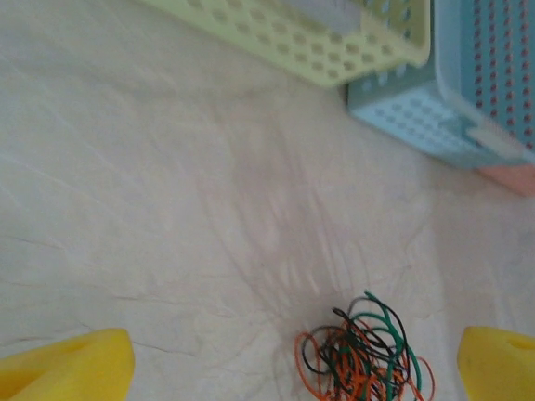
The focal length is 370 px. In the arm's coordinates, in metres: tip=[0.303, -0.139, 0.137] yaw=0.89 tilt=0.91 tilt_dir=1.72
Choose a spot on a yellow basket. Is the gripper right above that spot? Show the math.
Yellow basket: pixel (242, 15)
Where the gripper would land: (137, 311)
Error right in the picture ≈ 0.031 m
Error up in the picture ≈ 0.154 m
Picture right, in the arm's axes = (cos(yaw), sin(yaw)) = (cos(0.89), sin(0.89)) = (0.629, 0.777)
Picture up, in the arm's axes = (-sin(yaw), cos(yaw)) = (-0.777, 0.629)
Move = error right × picture right + error up × picture up = 0.031 × (0.629, 0.777) + 0.154 × (-0.777, 0.629) = (-0.100, 0.121) m
Goal = tip + move = (0.303, -0.139) + (-0.100, 0.121) = (0.203, -0.018) m
Length of the move = √((-0.100)² + 0.121²) = 0.157 m
Lined up (within 0.02 m)? 0.157 ≥ 0.02, so no
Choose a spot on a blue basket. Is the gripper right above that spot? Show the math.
Blue basket: pixel (469, 108)
Where the gripper would land: (137, 311)
Error right in the picture ≈ 0.179 m
Error up in the picture ≈ 0.127 m
Picture right, in the arm's axes = (cos(yaw), sin(yaw)) = (cos(0.89), sin(0.89)) = (0.629, 0.777)
Picture up, in the arm's axes = (-sin(yaw), cos(yaw)) = (-0.777, 0.629)
Move = error right × picture right + error up × picture up = 0.179 × (0.629, 0.777) + 0.127 × (-0.777, 0.629) = (0.014, 0.219) m
Goal = tip + move = (0.303, -0.139) + (0.014, 0.219) = (0.317, 0.080) m
Length of the move = √(0.014² + 0.219²) = 0.219 m
Lined up (within 0.02 m)? 0.219 ≥ 0.02, so no
